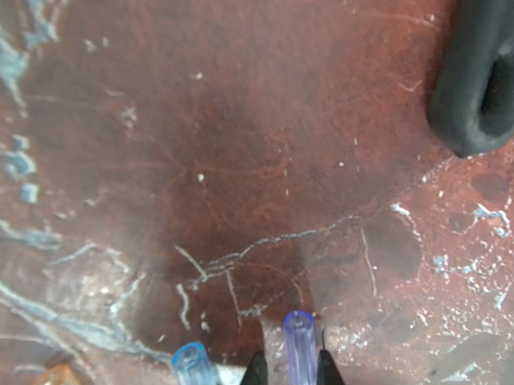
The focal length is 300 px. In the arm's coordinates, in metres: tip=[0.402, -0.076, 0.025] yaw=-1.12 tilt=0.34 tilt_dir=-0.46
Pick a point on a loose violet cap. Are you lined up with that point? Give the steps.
Loose violet cap: at (300, 380)
Where the gripper would land: (289, 357)
Offset right in the picture ≈ 0.004 m
Offset up in the picture ≈ -0.010 m
Picture right, in the arm's axes = (cos(yaw), sin(yaw)) = (cos(-1.12), sin(-1.12)) = (0.436, -0.900)
Picture up, in the arm's axes = (-sin(yaw), cos(yaw)) = (0.900, 0.436)
Move = offset right × picture right + offset up × picture up = 0.004 × (0.436, -0.900) + (-0.010) × (0.900, 0.436) = (-0.007, -0.008) m
Target = tip + move = (0.402, -0.076) + (-0.007, -0.008) = (0.395, -0.084) m
Length of the move = √((-0.007)² + (-0.008)²) = 0.011 m
Lined up (within 0.02 m)? 0.011 < 0.02, so yes
